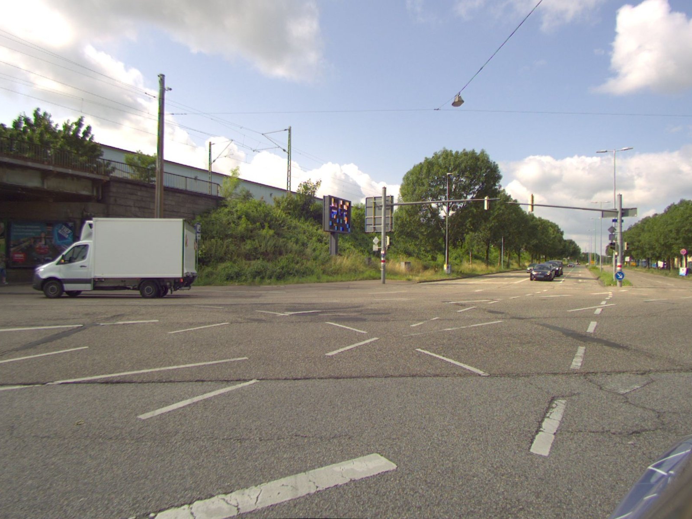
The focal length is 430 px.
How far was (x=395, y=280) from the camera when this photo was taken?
32.0 metres

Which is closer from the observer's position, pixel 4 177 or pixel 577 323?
pixel 577 323

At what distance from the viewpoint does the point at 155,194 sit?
93.6 feet

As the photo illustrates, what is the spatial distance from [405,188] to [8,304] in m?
37.4

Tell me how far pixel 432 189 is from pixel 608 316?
3520cm

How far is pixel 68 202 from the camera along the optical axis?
24.3 m

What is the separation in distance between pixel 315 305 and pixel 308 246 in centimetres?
2051

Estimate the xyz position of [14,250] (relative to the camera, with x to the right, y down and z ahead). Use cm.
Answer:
(-1929, -51, 2373)

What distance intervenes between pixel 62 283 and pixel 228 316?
10259 millimetres

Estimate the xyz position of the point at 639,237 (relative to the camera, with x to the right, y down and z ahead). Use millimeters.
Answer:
(51664, -3838, 79586)

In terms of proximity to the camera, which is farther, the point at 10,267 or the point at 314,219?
the point at 314,219

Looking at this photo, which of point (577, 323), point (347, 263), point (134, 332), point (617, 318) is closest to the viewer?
point (134, 332)

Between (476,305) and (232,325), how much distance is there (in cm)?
721

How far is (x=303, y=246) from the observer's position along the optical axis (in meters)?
33.3

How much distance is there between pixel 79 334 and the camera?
294 inches

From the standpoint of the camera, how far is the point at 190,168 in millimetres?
64280

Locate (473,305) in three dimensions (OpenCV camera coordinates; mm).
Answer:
(3635, 1261, 12609)

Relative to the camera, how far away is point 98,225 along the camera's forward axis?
1618 cm

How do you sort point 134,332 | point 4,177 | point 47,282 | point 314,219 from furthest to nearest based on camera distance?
point 314,219 > point 4,177 > point 47,282 > point 134,332

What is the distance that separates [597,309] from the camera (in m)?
11.4

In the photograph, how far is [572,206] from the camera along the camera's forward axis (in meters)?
31.3

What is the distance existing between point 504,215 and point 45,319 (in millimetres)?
63486

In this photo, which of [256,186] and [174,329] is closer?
[174,329]
